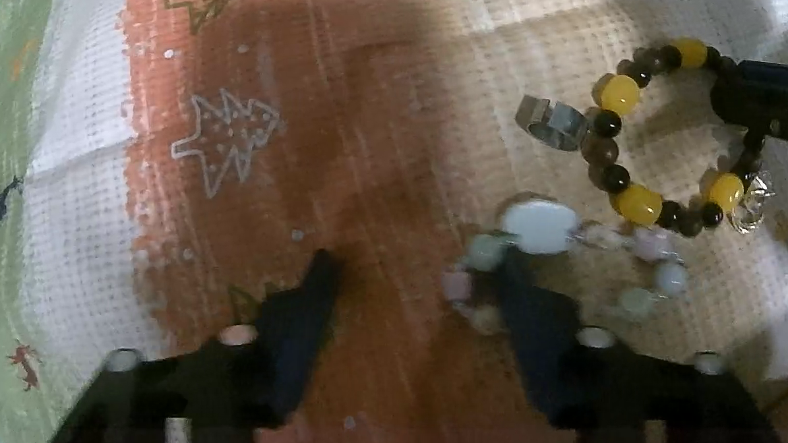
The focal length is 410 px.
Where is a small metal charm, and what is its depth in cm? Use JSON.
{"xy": [561, 128], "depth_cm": 11.6}
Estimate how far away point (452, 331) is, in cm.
10.6
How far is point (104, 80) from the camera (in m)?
0.127
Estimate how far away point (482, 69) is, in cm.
12.6
